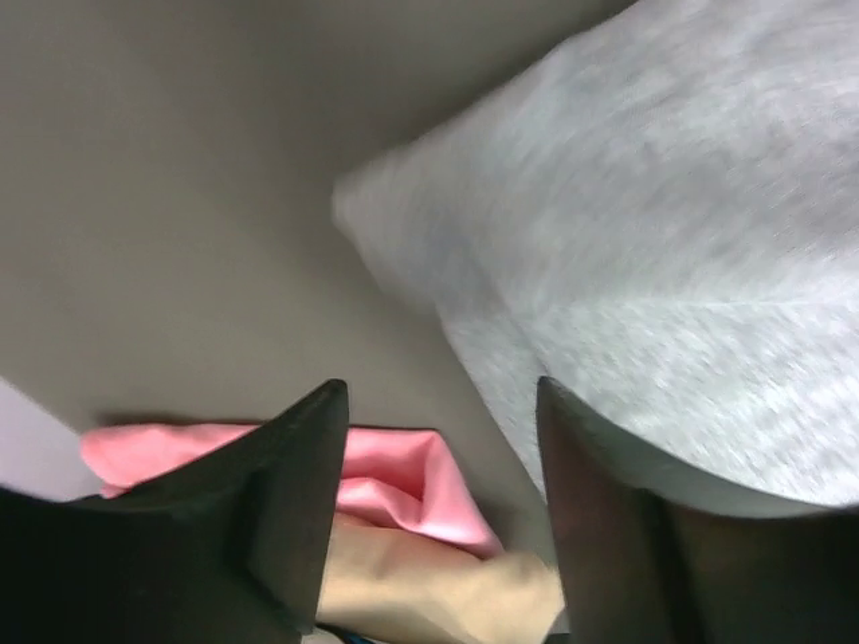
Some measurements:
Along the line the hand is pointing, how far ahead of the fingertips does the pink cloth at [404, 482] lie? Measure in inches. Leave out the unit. 0.5
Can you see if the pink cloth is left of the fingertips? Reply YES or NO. YES
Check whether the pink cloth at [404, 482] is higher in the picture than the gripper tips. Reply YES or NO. NO
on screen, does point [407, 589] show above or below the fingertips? below
